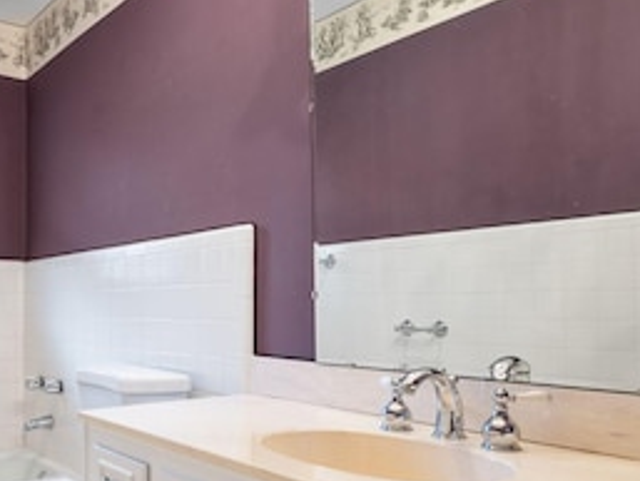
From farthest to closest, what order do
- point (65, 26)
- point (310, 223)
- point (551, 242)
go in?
1. point (65, 26)
2. point (310, 223)
3. point (551, 242)

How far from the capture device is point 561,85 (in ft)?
4.46

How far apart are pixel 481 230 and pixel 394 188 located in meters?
0.23

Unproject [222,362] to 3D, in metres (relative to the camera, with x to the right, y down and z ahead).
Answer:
(-0.30, 0.37, 1.84)

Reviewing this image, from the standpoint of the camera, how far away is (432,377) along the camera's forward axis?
131 cm

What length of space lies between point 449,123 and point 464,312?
41 cm

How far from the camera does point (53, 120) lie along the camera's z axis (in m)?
2.74

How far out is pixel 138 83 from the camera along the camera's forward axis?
228 centimetres

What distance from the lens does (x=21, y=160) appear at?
292 centimetres

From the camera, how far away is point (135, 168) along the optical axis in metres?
2.26

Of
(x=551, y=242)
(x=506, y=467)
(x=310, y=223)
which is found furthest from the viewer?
(x=310, y=223)

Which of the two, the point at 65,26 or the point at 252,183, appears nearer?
the point at 252,183

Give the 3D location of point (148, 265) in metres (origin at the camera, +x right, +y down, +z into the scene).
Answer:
(-0.61, 0.09, 2.13)

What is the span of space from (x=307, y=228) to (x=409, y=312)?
37 cm

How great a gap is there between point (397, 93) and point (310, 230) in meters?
0.39

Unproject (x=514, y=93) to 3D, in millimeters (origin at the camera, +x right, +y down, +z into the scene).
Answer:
(346, -277, 1423)

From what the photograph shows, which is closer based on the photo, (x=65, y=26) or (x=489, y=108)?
(x=489, y=108)

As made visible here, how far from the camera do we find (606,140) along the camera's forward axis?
1.30 metres

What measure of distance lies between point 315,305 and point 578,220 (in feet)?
2.01

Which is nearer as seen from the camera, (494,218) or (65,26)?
(494,218)

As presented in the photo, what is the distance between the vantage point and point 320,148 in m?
1.70

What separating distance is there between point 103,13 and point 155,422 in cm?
185

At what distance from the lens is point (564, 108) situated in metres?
1.35
